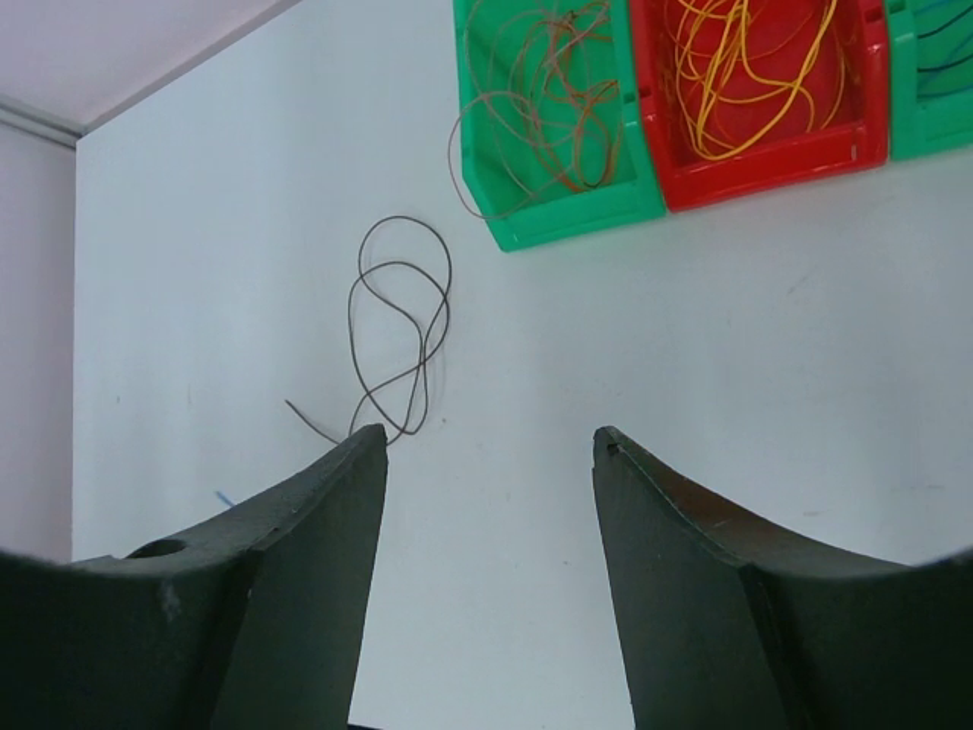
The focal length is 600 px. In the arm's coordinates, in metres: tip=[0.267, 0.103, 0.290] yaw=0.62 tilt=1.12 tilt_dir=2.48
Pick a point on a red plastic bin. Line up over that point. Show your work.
Red plastic bin: at (792, 152)
Where the gripper would land: (710, 449)
Offset right in the picture ~ 0.065 m
Offset up in the picture ~ 0.164 m
Picture right, in the arm's axes = (cos(yaw), sin(yaw)) = (cos(0.62), sin(0.62)) = (0.814, 0.581)
Picture up, in the arm's axes = (-sin(yaw), cos(yaw)) = (-0.581, 0.814)
Move = offset right * picture right + offset up * picture up = 0.065 * (0.814, 0.581) + 0.164 * (-0.581, 0.814) = (-0.042, 0.171) m
Goal = tip + move = (0.267, 0.103) + (-0.042, 0.171) = (0.225, 0.274) m
Length of the move = sqrt((-0.042)**2 + 0.171**2) = 0.176 m
Lined up before moving (within 0.02 m)? 0.176 >= 0.02, so no
